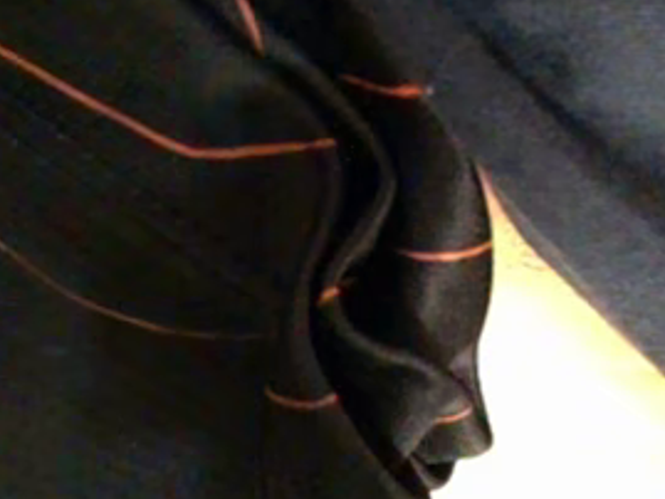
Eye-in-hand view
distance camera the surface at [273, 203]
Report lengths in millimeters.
73mm.
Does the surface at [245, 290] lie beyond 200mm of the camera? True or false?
False.
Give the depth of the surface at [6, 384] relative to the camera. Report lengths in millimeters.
77mm.
